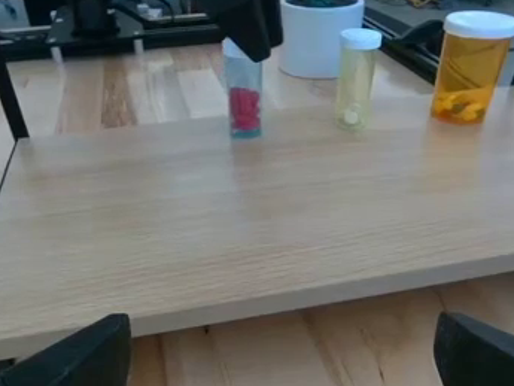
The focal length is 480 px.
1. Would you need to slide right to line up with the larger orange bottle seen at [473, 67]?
yep
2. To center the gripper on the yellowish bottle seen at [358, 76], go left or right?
right
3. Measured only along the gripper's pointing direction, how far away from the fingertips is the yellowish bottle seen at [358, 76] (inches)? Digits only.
10.6
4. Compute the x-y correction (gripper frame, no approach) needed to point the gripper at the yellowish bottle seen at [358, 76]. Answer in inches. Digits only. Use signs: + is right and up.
[2.9, 2.0]
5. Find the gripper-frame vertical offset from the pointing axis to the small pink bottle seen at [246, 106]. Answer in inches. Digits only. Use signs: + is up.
1.2
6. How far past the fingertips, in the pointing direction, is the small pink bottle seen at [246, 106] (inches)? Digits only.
10.1
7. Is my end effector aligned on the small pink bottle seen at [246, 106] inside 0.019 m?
nope
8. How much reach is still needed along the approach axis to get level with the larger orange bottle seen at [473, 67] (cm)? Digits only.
27.3
